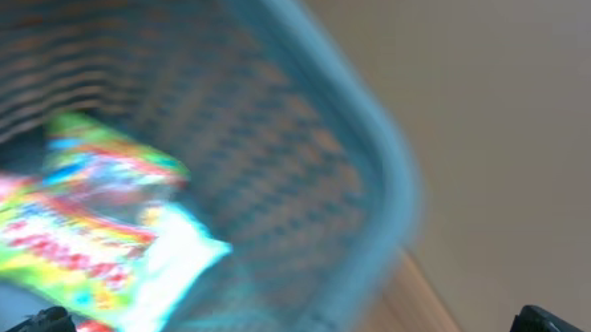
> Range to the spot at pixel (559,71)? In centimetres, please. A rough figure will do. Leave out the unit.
46
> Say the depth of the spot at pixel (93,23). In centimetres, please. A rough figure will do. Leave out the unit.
36
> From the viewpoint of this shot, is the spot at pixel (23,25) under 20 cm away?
no
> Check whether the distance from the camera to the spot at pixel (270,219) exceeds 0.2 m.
yes
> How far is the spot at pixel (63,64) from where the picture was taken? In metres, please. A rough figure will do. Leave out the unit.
0.37
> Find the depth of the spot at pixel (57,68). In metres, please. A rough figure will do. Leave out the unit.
0.37
